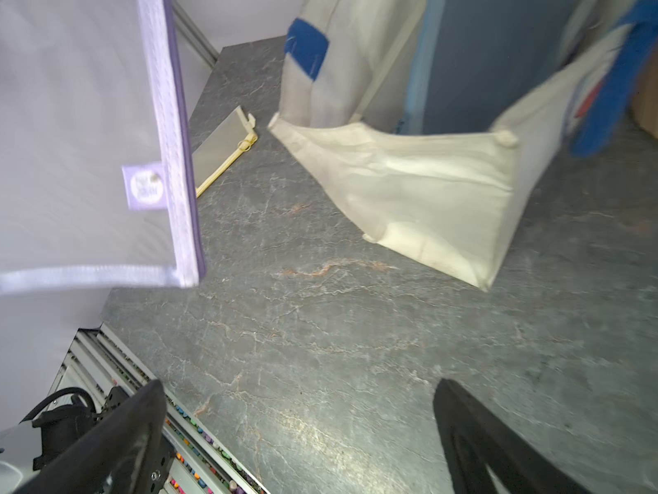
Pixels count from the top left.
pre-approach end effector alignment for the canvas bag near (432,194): Right: 9.9 centimetres, then up: 2.3 centimetres.
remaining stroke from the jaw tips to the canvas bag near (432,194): 13.9 centimetres.
